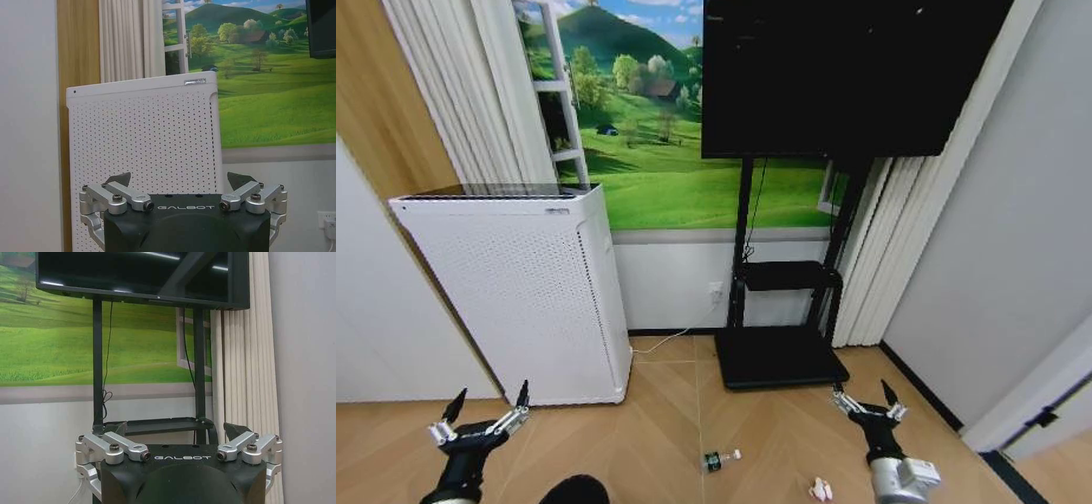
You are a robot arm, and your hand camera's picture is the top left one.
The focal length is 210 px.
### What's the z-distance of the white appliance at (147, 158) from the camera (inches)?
27.2 in.

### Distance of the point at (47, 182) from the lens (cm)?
I'd estimate 79.5 cm.

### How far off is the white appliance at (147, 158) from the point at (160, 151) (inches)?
I get 1.9 in.

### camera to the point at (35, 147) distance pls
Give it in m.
The point at (35, 147) sits about 0.812 m away.

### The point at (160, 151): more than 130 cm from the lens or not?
no

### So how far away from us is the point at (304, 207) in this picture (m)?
I'd estimate 1.051 m.

